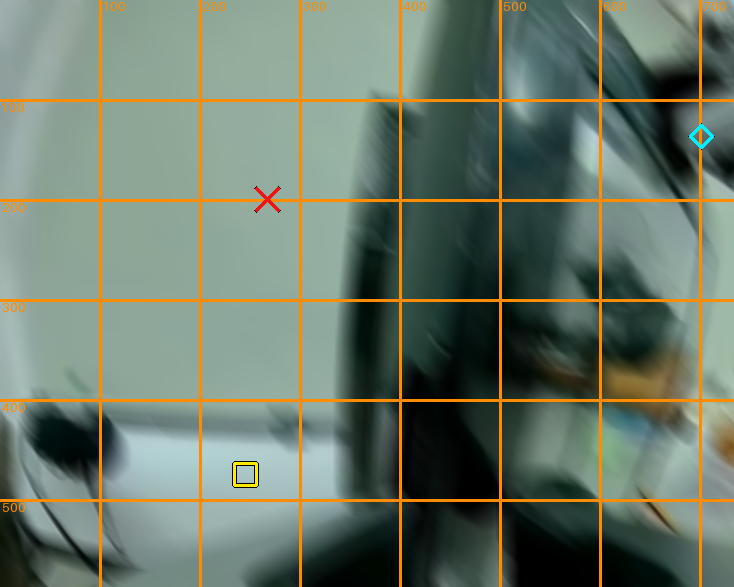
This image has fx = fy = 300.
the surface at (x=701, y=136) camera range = 9.1 cm
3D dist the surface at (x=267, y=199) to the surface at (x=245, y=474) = 72.1 cm
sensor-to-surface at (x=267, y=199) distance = 78.3 cm
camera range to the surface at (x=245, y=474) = 74.8 cm
